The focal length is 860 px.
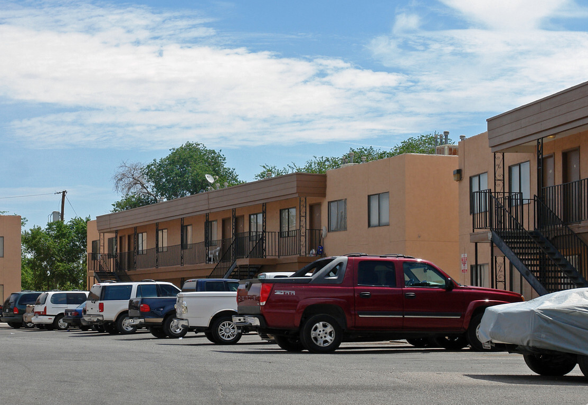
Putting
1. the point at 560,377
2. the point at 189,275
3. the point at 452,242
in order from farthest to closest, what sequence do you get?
the point at 189,275 > the point at 452,242 > the point at 560,377

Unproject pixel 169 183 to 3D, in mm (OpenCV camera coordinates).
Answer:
(-11275, -1699, 77771)

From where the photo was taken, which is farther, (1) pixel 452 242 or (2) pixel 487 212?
(1) pixel 452 242

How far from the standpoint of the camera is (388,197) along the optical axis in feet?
102

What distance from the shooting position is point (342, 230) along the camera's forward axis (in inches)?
1331

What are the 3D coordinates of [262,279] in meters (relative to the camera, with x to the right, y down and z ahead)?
(-0.61, 1.50, 16.66)

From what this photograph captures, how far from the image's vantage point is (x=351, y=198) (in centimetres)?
3328

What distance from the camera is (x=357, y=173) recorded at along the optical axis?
108 feet

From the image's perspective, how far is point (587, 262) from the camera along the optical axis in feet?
72.4

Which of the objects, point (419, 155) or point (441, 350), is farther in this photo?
point (419, 155)

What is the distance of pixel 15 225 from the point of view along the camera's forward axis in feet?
176

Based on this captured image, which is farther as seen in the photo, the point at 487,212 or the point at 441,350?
the point at 487,212

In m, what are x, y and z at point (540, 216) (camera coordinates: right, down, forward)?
(6.61, 0.38, 23.08)

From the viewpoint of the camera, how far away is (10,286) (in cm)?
5268

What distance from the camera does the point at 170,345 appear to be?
19.9 m

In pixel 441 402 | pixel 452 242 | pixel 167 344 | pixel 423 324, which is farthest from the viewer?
pixel 452 242

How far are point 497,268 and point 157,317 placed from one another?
421 inches

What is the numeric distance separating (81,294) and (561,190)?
19.8 metres

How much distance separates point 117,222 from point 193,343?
30.0m

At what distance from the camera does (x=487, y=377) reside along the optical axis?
38.2 ft

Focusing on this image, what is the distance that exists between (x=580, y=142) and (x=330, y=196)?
13358mm

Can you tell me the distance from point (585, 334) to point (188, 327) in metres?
11.7

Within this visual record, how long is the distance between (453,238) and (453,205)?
1218 mm
